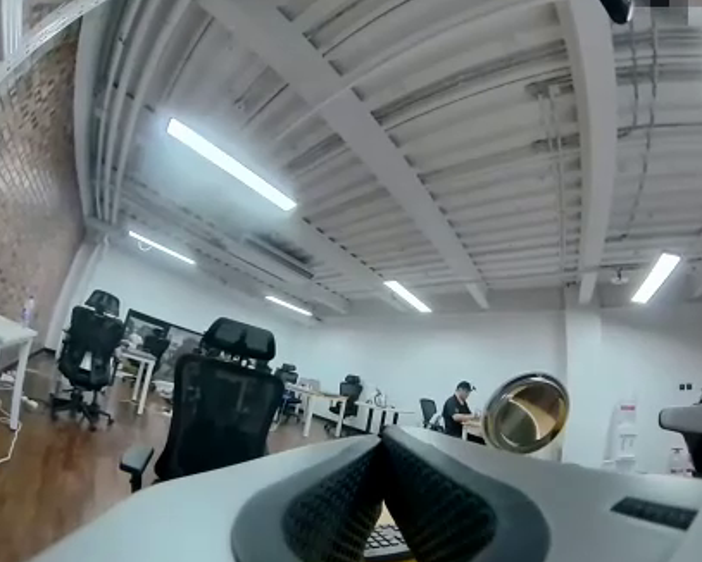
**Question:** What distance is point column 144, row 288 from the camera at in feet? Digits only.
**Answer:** 13.3

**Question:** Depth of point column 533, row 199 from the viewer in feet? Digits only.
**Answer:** 6.9

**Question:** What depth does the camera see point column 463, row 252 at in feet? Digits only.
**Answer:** 10.3

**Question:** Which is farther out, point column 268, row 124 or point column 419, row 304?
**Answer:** point column 419, row 304

